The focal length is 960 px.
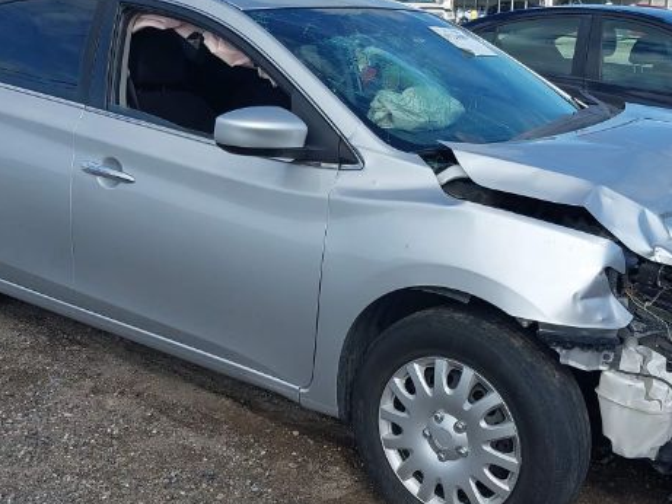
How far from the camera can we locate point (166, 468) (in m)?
3.52

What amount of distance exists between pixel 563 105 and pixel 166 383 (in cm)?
210

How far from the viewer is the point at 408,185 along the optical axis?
9.98 feet

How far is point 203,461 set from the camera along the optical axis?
3.58 meters

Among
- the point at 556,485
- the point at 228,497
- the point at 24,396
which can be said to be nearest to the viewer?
the point at 556,485

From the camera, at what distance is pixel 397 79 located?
3.56m

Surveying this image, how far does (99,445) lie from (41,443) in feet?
0.72

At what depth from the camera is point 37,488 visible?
336 centimetres

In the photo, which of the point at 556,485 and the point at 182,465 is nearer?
the point at 556,485

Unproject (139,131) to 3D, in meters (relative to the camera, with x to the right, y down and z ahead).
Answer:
(-0.76, -0.46, 3.68)

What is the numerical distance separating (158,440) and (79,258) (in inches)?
31.6

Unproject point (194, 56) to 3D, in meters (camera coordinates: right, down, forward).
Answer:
(-0.56, -0.77, 3.77)

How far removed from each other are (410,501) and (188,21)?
1.98 meters

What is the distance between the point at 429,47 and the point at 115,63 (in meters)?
1.28

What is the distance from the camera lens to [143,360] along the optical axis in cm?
445

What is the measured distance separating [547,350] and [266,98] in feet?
4.64

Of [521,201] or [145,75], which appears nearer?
[521,201]

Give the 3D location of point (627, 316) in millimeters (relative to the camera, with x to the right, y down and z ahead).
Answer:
(830, 184, 2709)

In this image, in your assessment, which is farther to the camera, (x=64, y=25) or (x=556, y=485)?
(x=64, y=25)

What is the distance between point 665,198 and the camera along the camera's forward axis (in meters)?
2.96

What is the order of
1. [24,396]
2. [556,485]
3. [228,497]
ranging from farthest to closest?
[24,396]
[228,497]
[556,485]

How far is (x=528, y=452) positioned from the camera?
9.21 feet

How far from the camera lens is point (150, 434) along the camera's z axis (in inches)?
148
